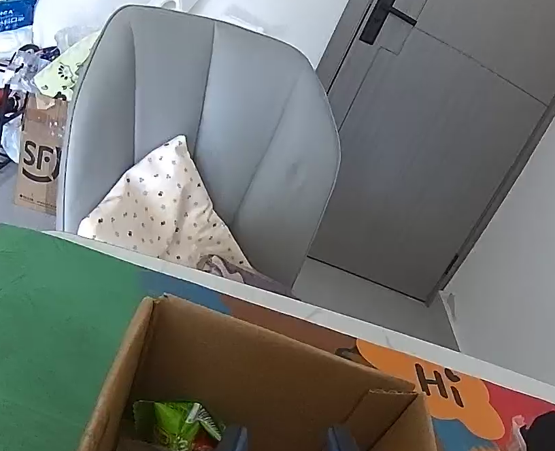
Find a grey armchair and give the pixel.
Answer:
[215, 134]

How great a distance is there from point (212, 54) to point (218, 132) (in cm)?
12.7

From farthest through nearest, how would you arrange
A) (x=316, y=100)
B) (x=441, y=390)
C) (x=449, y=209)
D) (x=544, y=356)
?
(x=449, y=209), (x=544, y=356), (x=316, y=100), (x=441, y=390)

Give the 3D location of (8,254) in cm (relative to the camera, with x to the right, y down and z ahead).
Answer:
(-21.1, 1.5, 36.0)

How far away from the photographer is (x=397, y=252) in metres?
1.97

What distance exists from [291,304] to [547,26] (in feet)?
5.38

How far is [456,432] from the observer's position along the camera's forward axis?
378mm

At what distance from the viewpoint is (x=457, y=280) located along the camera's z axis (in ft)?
6.40

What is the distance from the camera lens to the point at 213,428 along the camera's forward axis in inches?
9.56

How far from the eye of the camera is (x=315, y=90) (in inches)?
32.31

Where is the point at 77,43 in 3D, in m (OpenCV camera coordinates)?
(-0.579, -0.557, 1.351)

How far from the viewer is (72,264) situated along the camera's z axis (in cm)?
37.9

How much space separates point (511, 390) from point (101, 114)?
0.59m

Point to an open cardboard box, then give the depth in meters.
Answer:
(269, 365), 0.243 meters

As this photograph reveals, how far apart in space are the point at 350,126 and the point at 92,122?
125.9cm

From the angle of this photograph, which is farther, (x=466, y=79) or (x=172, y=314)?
(x=466, y=79)

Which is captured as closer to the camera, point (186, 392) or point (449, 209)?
point (186, 392)

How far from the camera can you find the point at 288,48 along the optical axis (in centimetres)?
82.8

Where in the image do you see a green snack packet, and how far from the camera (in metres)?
(174, 423), 0.235 metres

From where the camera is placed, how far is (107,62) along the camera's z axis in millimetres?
622
